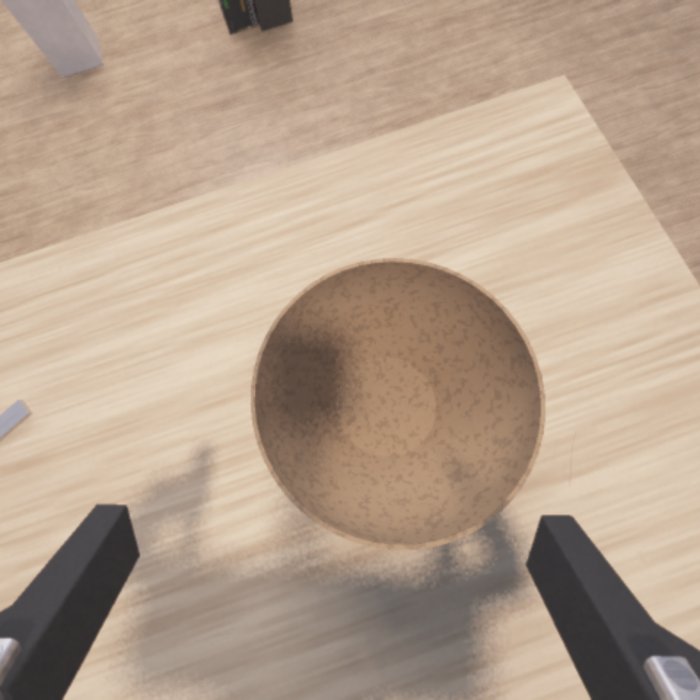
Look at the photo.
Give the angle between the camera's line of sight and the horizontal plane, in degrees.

76

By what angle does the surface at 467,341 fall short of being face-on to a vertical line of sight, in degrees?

58

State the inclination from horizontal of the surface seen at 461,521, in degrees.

79

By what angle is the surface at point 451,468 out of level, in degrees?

53

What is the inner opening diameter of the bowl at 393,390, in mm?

113

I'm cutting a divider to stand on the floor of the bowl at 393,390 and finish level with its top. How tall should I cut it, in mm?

52

